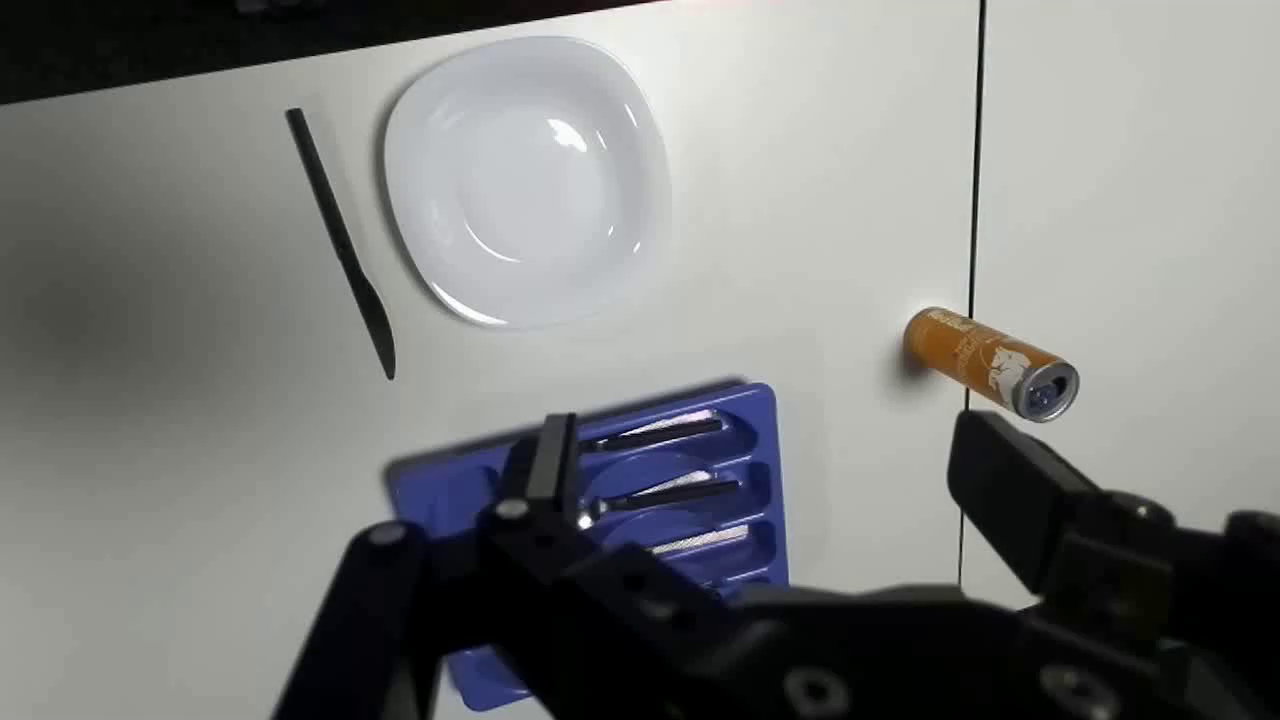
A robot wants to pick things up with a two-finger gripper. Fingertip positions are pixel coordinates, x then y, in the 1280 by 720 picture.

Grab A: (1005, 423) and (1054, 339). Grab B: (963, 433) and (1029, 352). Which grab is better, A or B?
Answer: A

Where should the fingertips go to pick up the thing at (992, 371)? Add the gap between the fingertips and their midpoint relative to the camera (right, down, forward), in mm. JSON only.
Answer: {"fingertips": [[993, 415], [1043, 337]], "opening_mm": 79, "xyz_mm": [341, 16, 602]}

